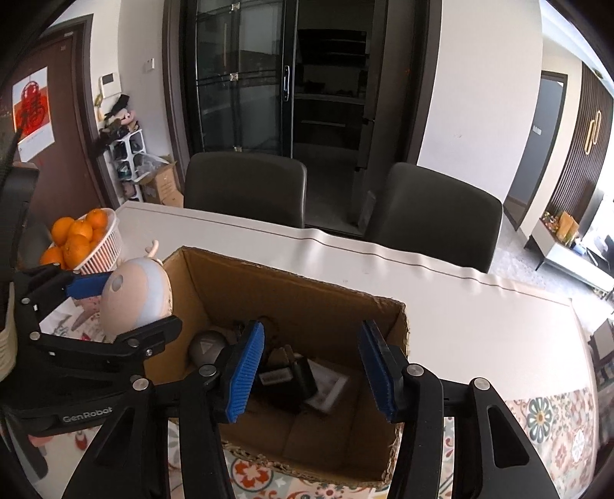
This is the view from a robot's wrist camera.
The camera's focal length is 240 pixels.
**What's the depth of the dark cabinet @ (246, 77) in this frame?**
roughly 1.022 m

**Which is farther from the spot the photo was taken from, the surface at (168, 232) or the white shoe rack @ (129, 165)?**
the white shoe rack @ (129, 165)

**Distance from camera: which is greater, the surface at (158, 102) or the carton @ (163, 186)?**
the carton @ (163, 186)

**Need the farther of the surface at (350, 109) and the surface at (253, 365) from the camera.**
the surface at (350, 109)

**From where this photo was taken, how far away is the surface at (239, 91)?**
roughly 1.095 m

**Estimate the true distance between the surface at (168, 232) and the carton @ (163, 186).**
roughly 1.294 m

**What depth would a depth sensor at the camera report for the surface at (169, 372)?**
roughly 0.231 m

